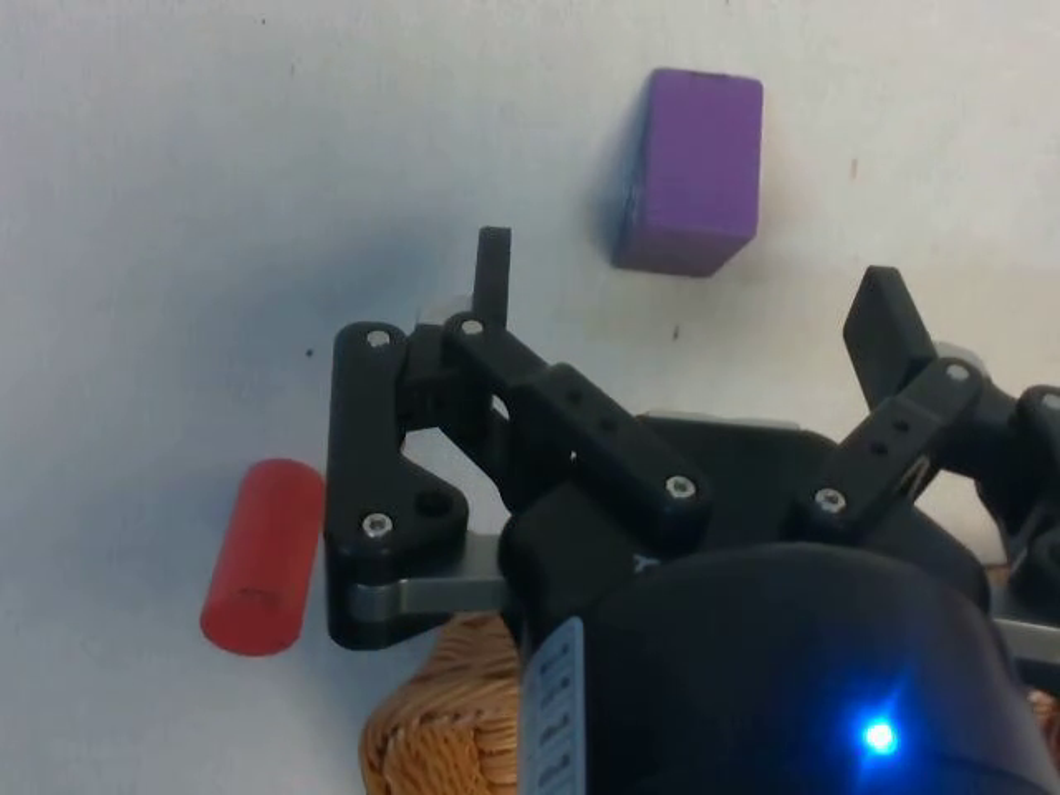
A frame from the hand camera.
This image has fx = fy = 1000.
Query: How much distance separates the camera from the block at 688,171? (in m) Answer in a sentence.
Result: The block at 688,171 lies at roughly 0.249 metres from the camera.
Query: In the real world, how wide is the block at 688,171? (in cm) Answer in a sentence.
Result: Width-wise, the block at 688,171 comes in at 3.0 centimetres.
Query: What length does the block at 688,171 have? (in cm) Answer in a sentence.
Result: The physical length of the block at 688,171 comes to roughly 5.6 centimetres.
